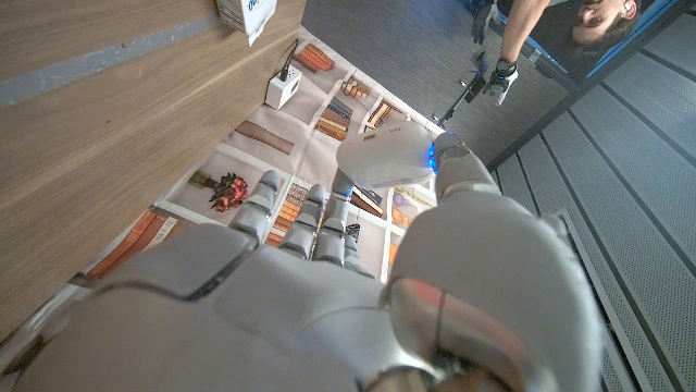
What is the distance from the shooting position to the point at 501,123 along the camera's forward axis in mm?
1758

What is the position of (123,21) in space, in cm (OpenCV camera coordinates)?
(-24.1, -17.7, 25.4)

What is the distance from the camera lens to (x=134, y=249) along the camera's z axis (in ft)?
1.330

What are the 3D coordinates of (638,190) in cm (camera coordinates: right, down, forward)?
(127.1, -5.8, 107.1)

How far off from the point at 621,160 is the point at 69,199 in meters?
1.890

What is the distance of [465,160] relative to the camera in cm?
10.4

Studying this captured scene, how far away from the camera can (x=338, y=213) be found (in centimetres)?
15.8

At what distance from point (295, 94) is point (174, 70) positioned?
19.90 inches

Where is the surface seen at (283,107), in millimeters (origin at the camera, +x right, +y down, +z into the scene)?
(-218, -282, 761)

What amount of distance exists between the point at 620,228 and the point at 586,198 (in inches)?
8.53

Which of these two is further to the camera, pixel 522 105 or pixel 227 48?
pixel 522 105

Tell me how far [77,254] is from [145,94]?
228 millimetres

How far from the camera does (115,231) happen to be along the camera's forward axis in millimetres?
389

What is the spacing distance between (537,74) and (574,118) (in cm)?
33.9

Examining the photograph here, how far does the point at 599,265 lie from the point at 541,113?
1.019m

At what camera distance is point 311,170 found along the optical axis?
0.665 m

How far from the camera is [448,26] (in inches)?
59.59

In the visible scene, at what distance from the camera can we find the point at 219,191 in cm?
52.1

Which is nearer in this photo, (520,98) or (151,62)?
(151,62)

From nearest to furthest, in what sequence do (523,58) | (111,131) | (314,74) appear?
(111,131) → (314,74) → (523,58)

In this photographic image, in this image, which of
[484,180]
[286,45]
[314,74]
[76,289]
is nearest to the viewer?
[484,180]

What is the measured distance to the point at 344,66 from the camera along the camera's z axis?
99.0 centimetres
